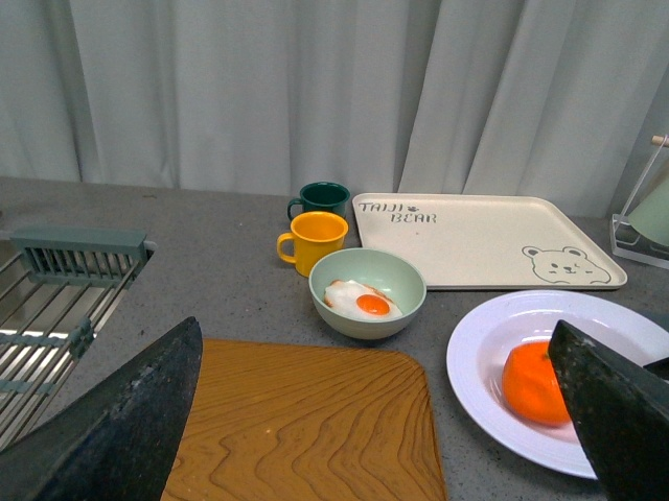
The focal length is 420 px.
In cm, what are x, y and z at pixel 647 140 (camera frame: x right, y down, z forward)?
(53.0, -19.7, 69.7)

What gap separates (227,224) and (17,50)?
17.14 inches

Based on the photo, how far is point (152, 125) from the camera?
73.4 centimetres

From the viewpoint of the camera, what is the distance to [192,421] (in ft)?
1.217

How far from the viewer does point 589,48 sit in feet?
2.053

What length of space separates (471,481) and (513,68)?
584mm

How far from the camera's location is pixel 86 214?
70.3 cm

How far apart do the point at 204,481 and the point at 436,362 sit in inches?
10.27

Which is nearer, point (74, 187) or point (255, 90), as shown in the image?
point (255, 90)

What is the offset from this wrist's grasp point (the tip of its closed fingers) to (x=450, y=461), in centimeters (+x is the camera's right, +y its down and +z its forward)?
(9.2, 16.2, 26.2)

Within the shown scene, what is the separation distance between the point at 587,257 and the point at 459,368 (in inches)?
14.90

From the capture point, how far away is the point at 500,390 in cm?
41.9

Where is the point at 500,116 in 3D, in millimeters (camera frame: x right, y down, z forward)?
(274, -231, 682)

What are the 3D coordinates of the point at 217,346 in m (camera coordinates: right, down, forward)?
(-0.125, 0.097, 0.450)

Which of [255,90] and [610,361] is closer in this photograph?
[610,361]

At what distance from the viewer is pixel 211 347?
449 mm

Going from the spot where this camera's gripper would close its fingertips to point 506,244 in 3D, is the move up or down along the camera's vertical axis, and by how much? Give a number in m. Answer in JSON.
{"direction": "up", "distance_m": 0.038}

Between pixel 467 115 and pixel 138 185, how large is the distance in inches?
24.28

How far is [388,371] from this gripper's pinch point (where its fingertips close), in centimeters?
34.8

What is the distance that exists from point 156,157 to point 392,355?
58.0 centimetres

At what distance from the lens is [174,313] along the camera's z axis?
50.5cm

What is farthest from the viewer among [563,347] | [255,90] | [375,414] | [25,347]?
[255,90]

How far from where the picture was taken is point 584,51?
62.9 centimetres

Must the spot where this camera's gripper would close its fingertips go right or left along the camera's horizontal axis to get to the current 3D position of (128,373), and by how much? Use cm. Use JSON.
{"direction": "left", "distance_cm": 4.8}

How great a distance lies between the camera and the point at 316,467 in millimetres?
342

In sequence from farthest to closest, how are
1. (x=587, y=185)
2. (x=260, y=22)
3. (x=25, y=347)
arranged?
(x=587, y=185)
(x=260, y=22)
(x=25, y=347)
